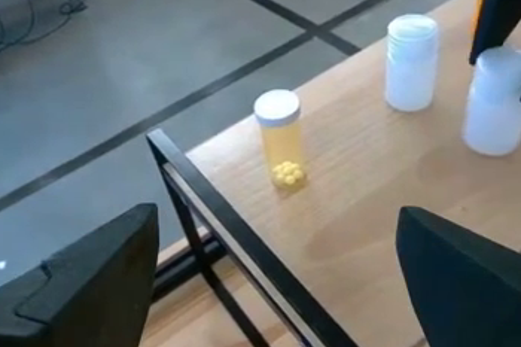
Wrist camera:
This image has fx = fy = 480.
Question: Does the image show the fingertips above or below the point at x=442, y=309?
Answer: In the image, the fingertips are above the point at x=442, y=309.

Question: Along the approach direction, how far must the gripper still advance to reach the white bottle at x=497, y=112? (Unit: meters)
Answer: 0.177 meters in the pointing direction.

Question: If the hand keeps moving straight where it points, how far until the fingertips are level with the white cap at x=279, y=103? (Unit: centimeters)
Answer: About 17.7 centimeters, forward only.

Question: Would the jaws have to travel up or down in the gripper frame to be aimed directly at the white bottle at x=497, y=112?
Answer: Move down.

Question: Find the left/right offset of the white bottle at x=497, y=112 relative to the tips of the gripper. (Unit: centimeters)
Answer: 13.9 centimeters right.

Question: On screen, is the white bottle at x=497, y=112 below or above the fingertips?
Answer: In the image, the white bottle at x=497, y=112 is above the fingertips.

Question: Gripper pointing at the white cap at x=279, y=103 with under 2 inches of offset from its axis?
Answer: Yes.

